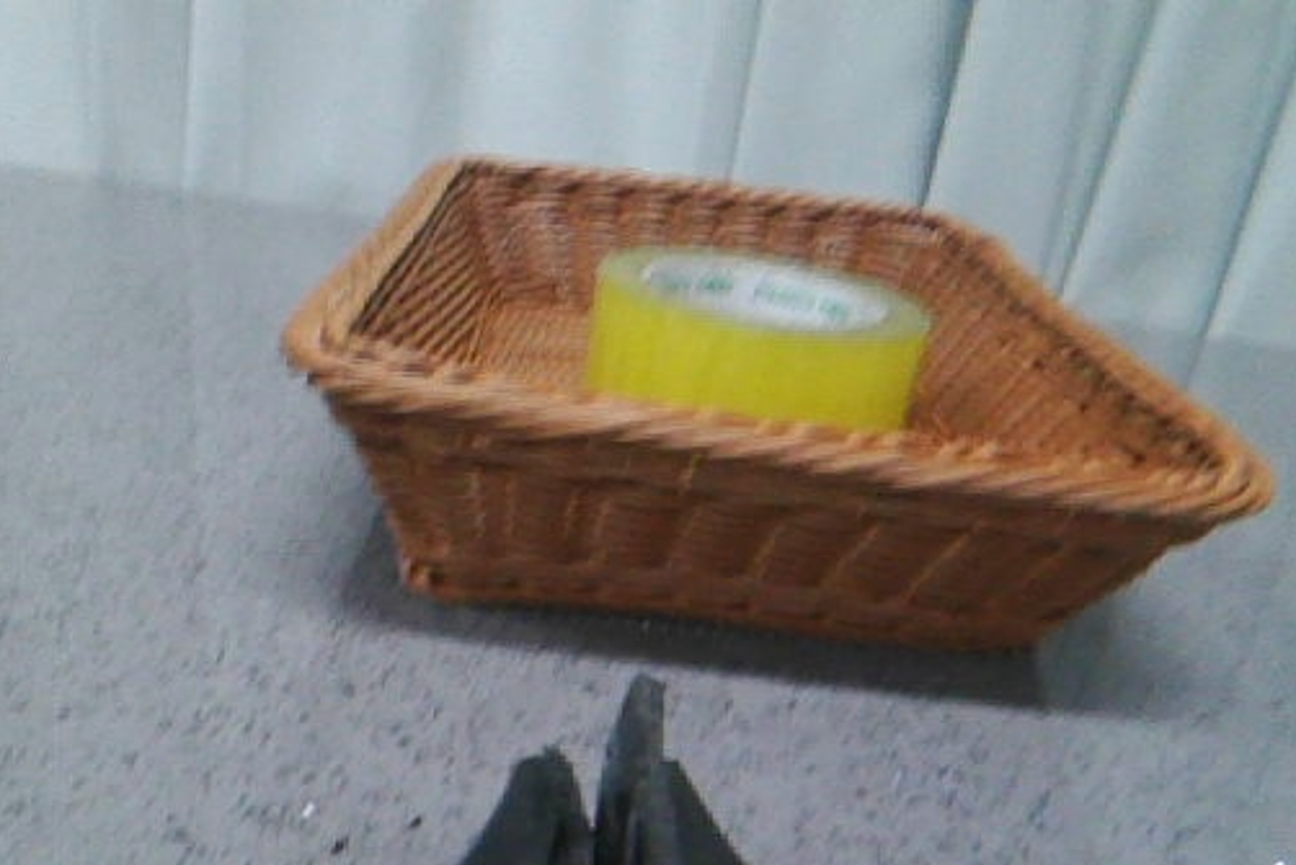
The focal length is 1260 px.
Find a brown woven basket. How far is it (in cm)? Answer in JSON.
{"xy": [1049, 466], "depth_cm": 28.7}
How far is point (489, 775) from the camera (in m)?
0.27
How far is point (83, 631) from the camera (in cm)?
29.4
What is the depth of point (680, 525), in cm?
29.9
